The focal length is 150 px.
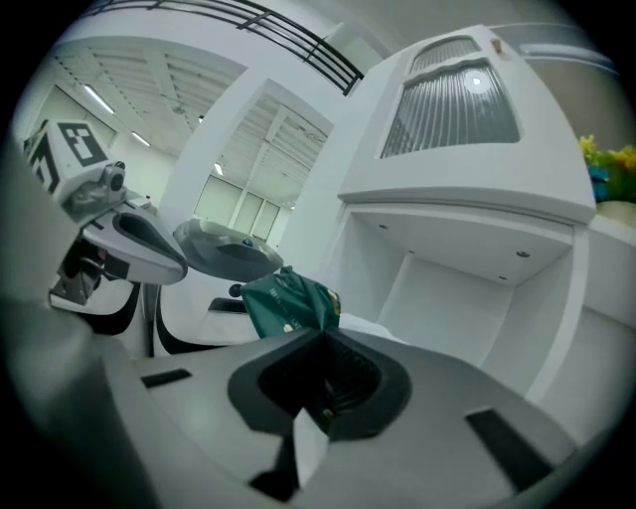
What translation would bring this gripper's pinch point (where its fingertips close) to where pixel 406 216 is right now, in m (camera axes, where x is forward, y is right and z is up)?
(0.046, 0.104, 0.094)

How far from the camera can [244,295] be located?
0.140m

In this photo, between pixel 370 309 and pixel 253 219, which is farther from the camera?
pixel 253 219

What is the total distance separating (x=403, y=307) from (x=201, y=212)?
5.373 metres

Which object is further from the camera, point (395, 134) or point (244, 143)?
point (244, 143)

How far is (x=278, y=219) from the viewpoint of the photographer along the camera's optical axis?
13.665 ft

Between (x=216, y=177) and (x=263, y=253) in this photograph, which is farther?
(x=216, y=177)

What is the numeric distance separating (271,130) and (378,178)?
2.436 metres

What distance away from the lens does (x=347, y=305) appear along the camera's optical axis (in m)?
0.276

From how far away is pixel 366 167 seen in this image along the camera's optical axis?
7.89 inches

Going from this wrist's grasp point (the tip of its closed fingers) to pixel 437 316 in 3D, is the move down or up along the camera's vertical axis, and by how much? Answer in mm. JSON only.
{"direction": "down", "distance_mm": 80}

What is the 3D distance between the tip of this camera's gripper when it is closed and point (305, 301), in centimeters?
2.1

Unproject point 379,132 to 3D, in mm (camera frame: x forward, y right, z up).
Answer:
(201, 97, 200)

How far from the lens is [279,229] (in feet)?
13.890

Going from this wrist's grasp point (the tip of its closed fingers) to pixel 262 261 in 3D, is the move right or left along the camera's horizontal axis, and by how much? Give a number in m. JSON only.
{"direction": "left", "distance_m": 0.217}

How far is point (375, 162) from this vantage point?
0.616 feet

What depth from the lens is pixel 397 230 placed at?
0.685 ft

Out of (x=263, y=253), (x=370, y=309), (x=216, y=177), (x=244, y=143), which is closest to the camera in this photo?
(x=370, y=309)

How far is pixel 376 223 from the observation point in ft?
0.728

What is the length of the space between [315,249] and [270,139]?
2.287 meters

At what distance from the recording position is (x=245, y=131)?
1.927 metres

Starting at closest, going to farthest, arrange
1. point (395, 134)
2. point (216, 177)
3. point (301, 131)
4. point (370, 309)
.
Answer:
point (395, 134), point (370, 309), point (301, 131), point (216, 177)

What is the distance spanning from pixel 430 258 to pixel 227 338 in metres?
0.718

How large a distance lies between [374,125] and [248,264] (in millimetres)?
545

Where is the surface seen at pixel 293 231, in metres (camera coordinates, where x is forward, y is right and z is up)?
(1.074, -0.196, 0.161)

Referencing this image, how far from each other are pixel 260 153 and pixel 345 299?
321.8 cm

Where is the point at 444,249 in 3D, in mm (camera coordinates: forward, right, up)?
(185, 183, 6)
